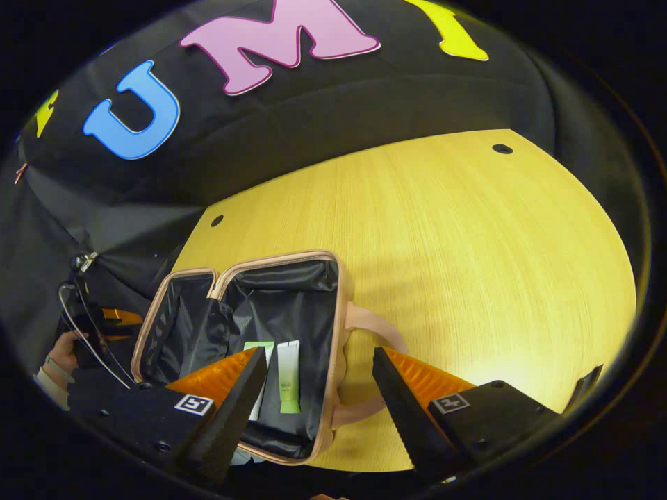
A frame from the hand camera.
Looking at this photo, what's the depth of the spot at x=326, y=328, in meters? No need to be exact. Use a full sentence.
In this image, the depth of the spot at x=326, y=328 is roughly 0.25 m.
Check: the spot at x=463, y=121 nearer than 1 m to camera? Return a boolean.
True
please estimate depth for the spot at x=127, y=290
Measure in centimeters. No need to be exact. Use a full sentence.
The camera is separated from the spot at x=127, y=290 by 56 cm.
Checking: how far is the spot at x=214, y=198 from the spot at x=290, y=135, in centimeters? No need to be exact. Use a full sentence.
Measured point to point, the spot at x=214, y=198 and the spot at x=290, y=135 are 39 cm apart.
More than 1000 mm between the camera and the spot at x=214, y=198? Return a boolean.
False
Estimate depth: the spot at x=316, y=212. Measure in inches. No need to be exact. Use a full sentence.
The distance from the camera to the spot at x=316, y=212 is 19 in.
